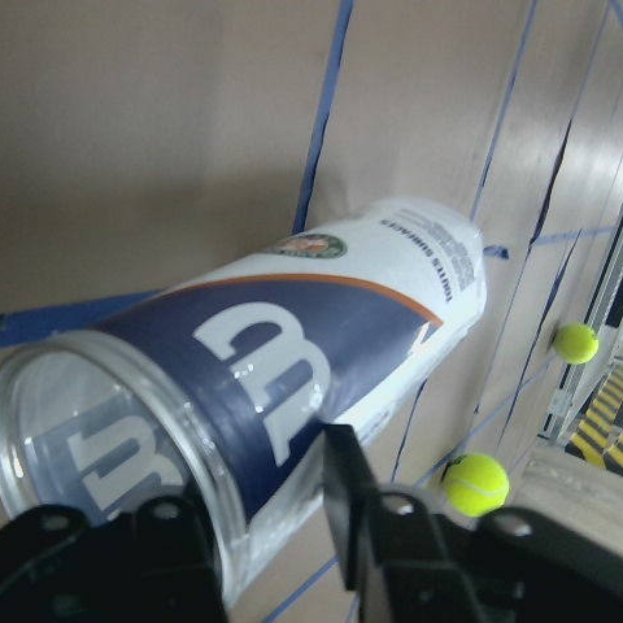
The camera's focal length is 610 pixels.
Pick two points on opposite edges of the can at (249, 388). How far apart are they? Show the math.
Physical size ~ 6.9 cm
Edge pixels: (203, 276), (304, 518)
Apparent size = sqrt((304 - 203)**2 + (518 - 276)**2) = 262 px
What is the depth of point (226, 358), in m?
0.142
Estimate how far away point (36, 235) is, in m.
0.163
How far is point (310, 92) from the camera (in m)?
0.239
